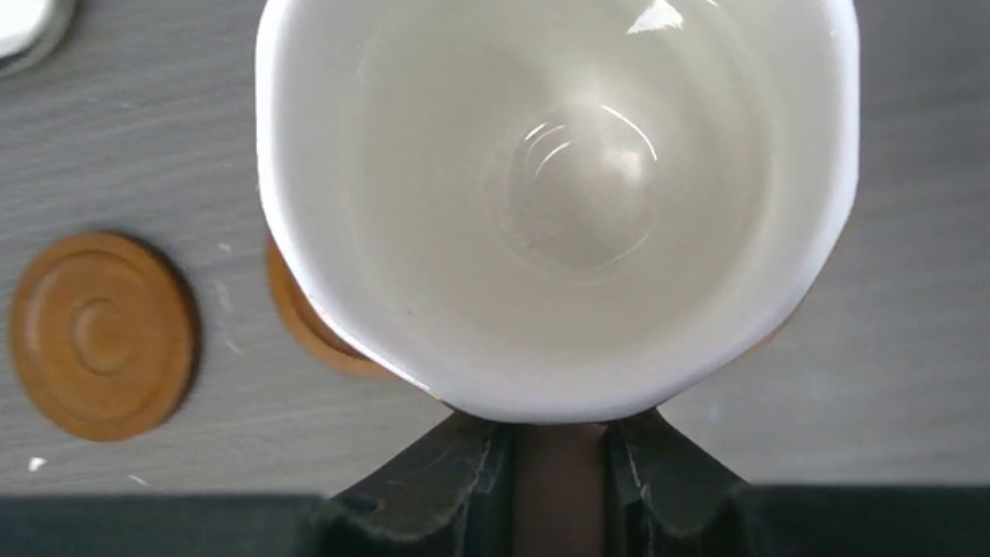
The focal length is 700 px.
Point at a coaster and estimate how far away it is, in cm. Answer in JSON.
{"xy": [105, 315], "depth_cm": 35.7}
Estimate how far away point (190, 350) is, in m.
0.346
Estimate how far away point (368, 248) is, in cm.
10.2
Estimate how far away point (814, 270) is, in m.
0.093
